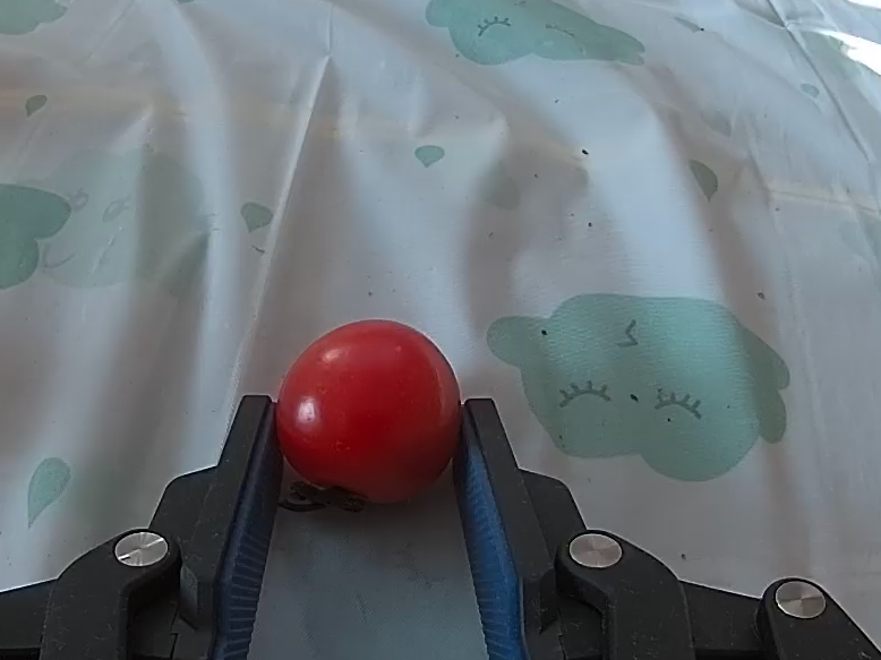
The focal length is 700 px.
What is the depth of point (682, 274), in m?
0.151
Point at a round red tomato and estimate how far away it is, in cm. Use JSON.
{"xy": [366, 410], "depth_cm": 10.4}
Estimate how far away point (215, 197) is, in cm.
16.6
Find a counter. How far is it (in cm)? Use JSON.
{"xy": [473, 148], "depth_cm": 17.6}
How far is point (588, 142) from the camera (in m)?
0.179
